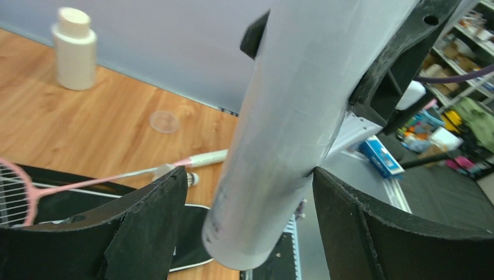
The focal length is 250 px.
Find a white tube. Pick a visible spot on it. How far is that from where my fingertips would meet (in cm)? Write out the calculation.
Where the fingertips would meet: at (249, 172), depth ≈ 14.9 cm
White tube: at (326, 37), depth ≈ 9.5 cm
Forward = object depth − fingertip depth = 9.5 − 14.9 = -5.4 cm
Right of the fingertips ≈ 3.0 cm
Down from the fingertips ≈ -5.7 cm
Distance = √(forward² + right² + down²) = √((-5.4)² + 3.0² + (-5.7)²) = 8.4 cm
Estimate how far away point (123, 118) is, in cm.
55.0
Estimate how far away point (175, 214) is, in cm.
12.6
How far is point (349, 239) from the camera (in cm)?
9.4
